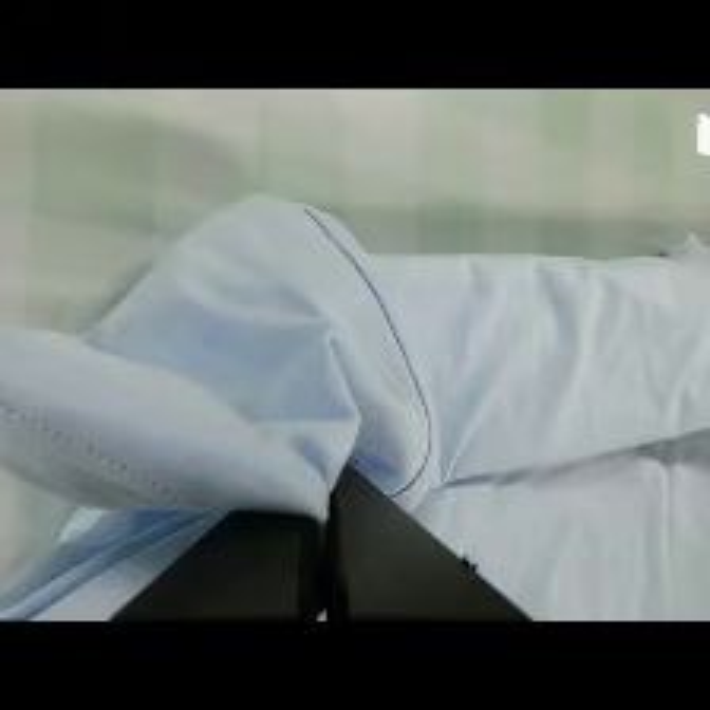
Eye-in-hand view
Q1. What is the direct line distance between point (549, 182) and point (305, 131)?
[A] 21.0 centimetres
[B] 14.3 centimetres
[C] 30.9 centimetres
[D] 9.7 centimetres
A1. B

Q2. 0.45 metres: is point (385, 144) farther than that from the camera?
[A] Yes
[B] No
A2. B

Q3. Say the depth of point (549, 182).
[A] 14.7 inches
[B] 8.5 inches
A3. A

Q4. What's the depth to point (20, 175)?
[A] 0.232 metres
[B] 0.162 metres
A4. A

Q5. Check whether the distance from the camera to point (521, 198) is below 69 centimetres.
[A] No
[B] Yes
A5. B

